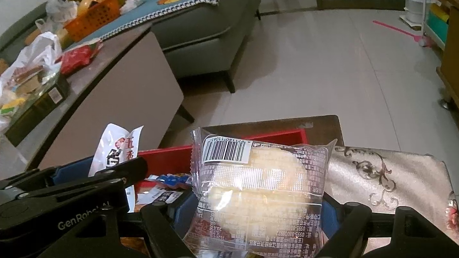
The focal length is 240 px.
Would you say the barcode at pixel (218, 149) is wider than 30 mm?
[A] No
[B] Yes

[A]

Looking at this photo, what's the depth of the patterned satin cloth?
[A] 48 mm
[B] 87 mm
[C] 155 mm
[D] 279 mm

[D]

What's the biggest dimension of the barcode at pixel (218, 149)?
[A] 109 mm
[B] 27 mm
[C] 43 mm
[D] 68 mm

[B]

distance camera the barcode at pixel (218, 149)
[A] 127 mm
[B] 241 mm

[A]

